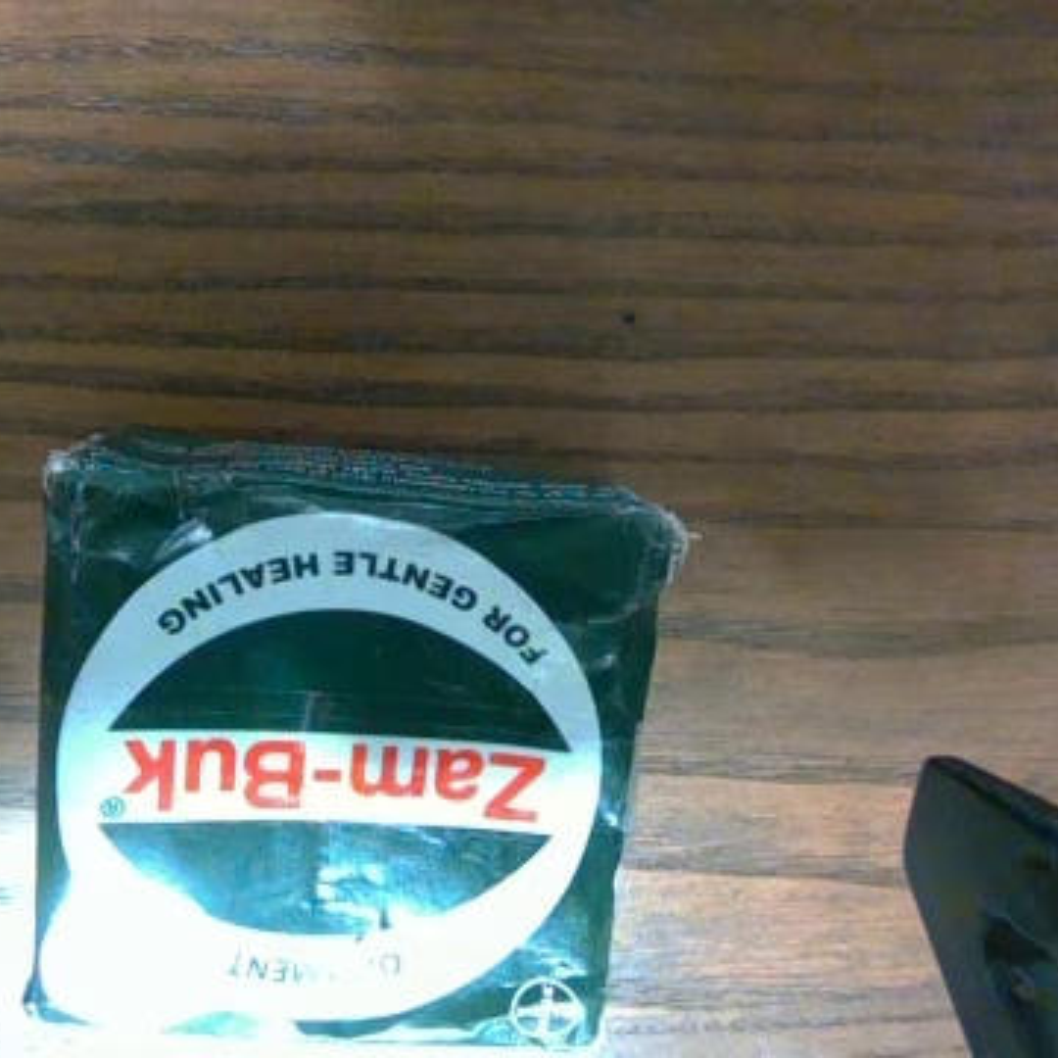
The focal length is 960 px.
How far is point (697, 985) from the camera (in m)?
0.130
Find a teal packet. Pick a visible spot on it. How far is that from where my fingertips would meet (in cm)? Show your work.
Where the fingertips would meet: at (389, 875), depth ≈ 9.5 cm
Teal packet: at (351, 627), depth ≈ 9.5 cm
Ahead = object depth - fingertip depth = 9.5 - 9.5 = 0.0 cm
Right of the fingertips ≈ -0.4 cm
Down from the fingertips ≈ -2.5 cm
Total distance = √(ahead² + right² + down²) = √(0.0² + (-0.4)² + (-2.5)²) = 2.5 cm
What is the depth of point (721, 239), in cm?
11.5
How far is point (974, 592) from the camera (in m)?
0.124
